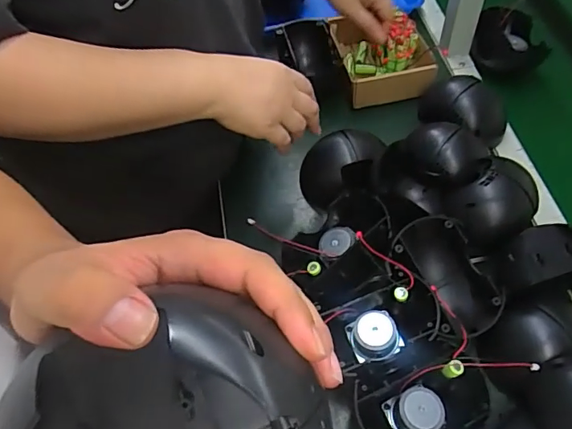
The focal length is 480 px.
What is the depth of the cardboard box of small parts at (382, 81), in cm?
76.6
